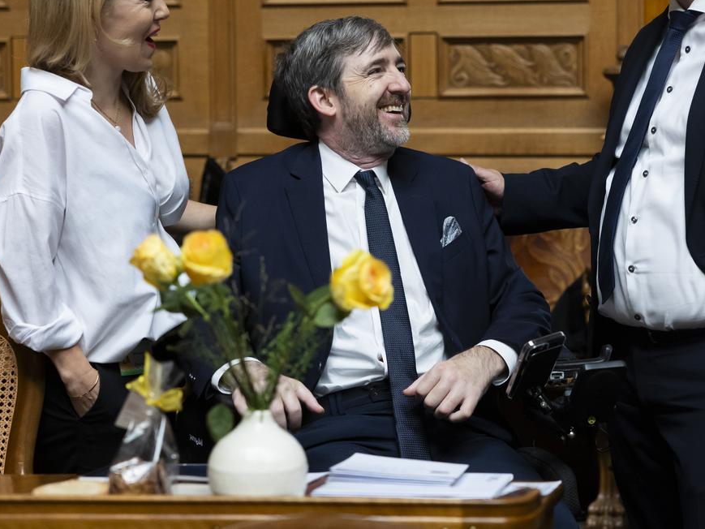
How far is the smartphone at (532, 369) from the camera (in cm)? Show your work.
Edges: (553, 332), (520, 398)
Real size parallel to the image plane ≈ 14.7 cm
Apparent size = √((553 - 520)² + (398 - 332)²) = 74 px
Focal length ≈ 1150 px
Depth = focal length × real size / apparent size = 1150 × 14.7 / 74 = 228.4 cm
